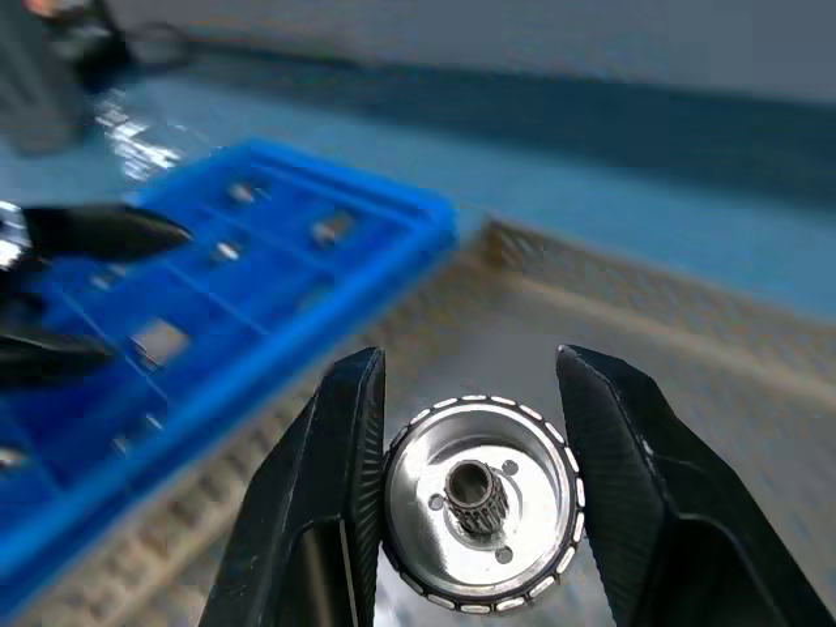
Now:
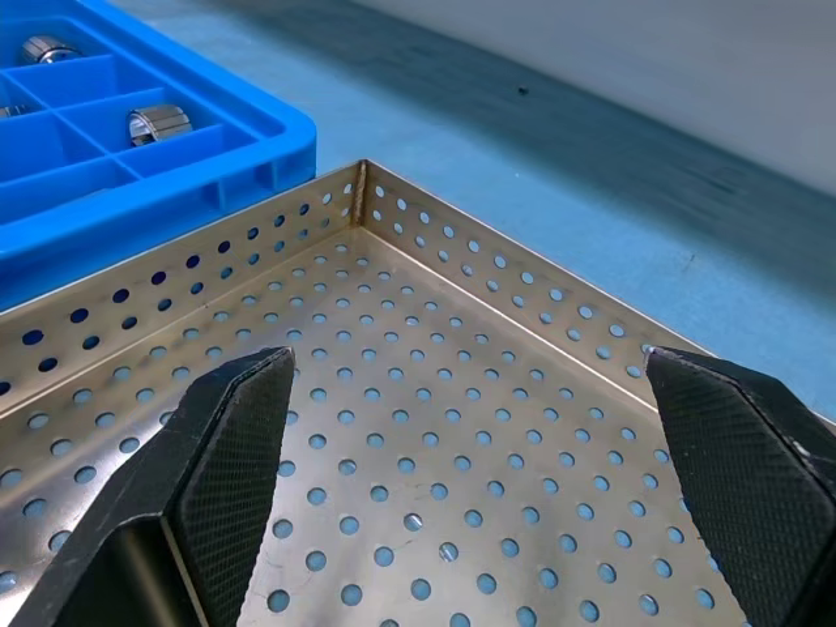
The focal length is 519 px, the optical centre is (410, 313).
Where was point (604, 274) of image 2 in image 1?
[720, 264]
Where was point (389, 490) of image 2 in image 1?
hidden
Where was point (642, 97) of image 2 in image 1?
[735, 76]
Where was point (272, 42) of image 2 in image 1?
[387, 125]
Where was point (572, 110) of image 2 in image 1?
[666, 108]
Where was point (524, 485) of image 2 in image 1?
hidden
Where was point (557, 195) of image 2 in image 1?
[663, 198]
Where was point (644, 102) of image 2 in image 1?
[739, 80]
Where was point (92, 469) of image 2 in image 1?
hidden
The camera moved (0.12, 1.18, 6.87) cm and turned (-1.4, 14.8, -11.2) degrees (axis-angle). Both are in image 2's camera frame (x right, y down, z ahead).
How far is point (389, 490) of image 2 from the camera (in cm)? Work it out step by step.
In image 1: hidden, so can't triangulate
Depth ≈ 17.7 cm
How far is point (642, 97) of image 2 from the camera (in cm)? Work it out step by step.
In image 1: (735, 76)
Lens distortion: small
Without the rotation = (735, 76) rotated by (1.4, -14.8, 11.2) degrees = (609, 139)
Disparity in y = 139 - 97 = 42 px
Pixels from centre = 139 - 313 = -174 px
Depth = (focal length · move down - pixels from centre · move ahead) / disparity = (519 · 1.18 - (-174) · 6.87) / 42 = (612.42 - (-1195.38)) / 42 = 1807.8 / 42 = 43.0 cm
